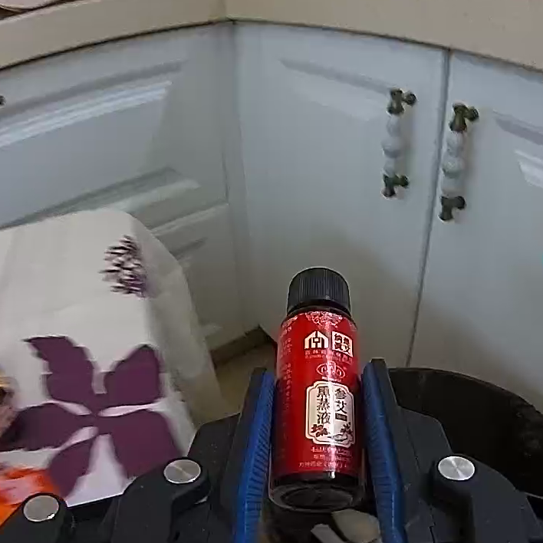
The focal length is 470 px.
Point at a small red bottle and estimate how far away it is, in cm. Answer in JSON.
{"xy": [317, 429], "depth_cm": 9.9}
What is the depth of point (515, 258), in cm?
42.1
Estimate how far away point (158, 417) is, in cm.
19.8
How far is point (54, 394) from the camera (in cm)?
20.4
